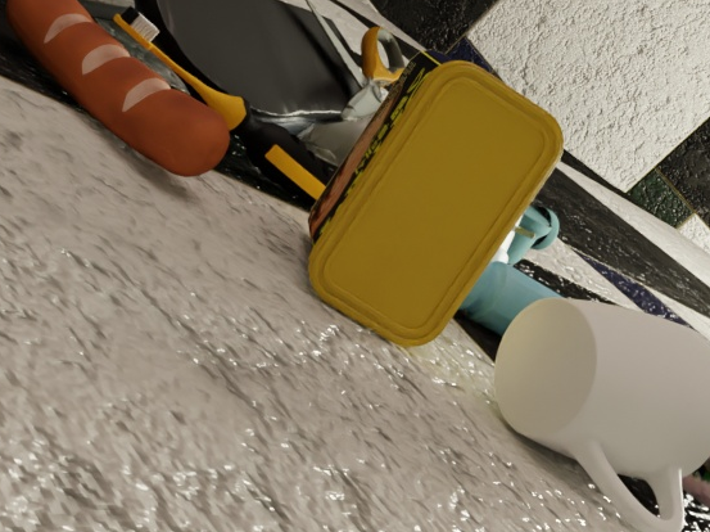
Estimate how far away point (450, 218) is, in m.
0.578
